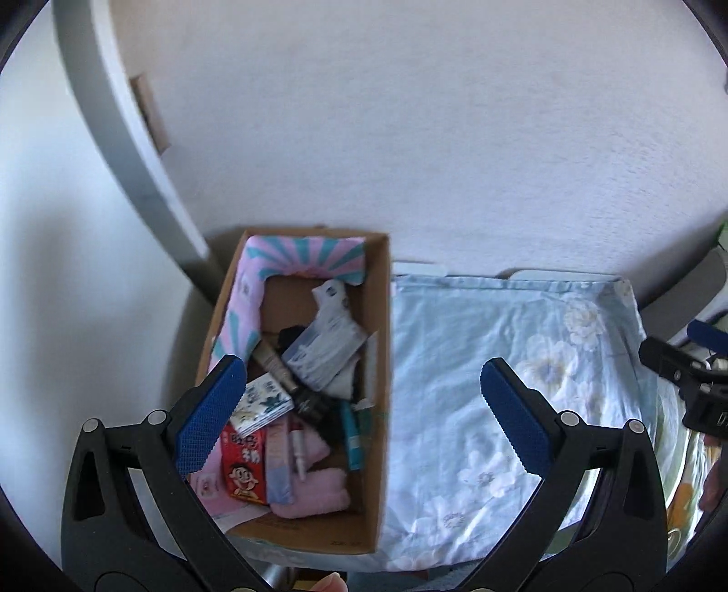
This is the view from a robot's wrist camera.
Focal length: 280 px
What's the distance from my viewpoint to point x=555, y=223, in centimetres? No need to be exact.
It's 30 centimetres away.
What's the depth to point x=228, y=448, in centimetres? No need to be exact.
Around 24 centimetres.
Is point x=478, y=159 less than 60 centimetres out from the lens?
Yes.
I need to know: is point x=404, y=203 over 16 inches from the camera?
No.
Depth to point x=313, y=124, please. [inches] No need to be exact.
Approximately 8 inches.
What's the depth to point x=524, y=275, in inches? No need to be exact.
I'd estimate 15 inches.
